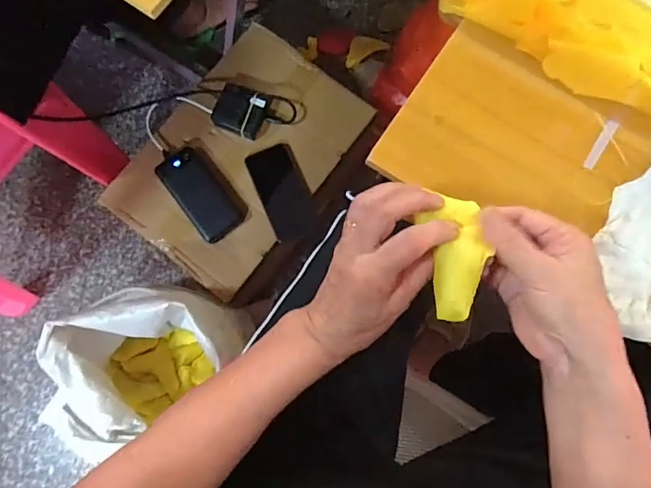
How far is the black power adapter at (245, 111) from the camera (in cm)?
77.4
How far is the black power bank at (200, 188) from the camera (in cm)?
75.0
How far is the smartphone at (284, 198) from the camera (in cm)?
77.4
